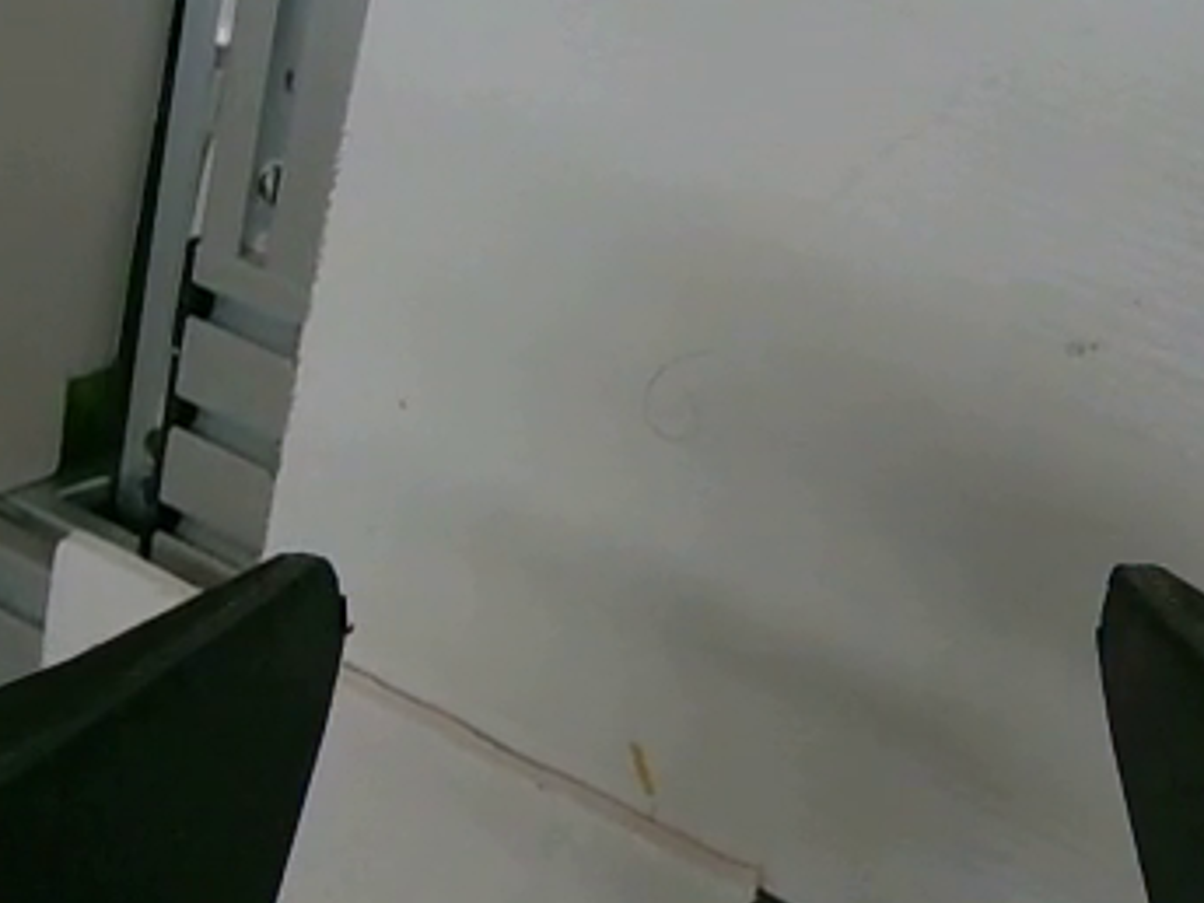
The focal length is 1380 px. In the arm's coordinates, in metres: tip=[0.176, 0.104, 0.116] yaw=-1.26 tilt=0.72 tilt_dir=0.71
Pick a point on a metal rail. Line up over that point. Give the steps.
Metal rail: pixel (267, 110)
Where the gripper would land: (929, 396)
Offset right in the picture ≈ -0.158 m
Offset up in the picture ≈ 0.051 m
Picture right, in the arm's axes = (cos(yaw), sin(yaw)) = (cos(-1.26), sin(-1.26)) = (0.306, -0.952)
Picture up, in the arm's axes = (-sin(yaw), cos(yaw)) = (0.952, 0.306)
Move = offset right × picture right + offset up × picture up = -0.158 × (0.306, -0.952) + 0.051 × (0.952, 0.306) = (0.000, 0.166) m
Goal = tip + move = (0.176, 0.104) + (0.000, 0.166) = (0.176, 0.270) m
Distance to move = √(0.000² + 0.166²) = 0.166 m
Lined up before the move (within 0.02 m)? 0.166 ≥ 0.02, so no
